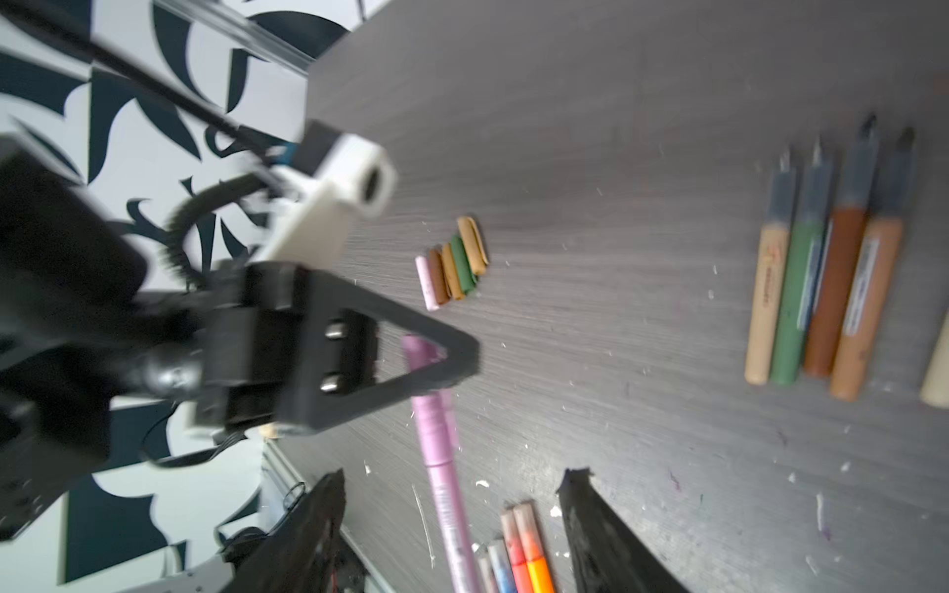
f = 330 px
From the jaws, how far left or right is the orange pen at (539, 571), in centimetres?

right by 6.9 cm

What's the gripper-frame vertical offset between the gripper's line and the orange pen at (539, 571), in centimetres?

down by 21.2 cm

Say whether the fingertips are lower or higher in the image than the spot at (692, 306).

lower

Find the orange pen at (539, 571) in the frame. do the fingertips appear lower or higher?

higher

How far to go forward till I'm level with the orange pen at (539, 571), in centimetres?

8.2 cm

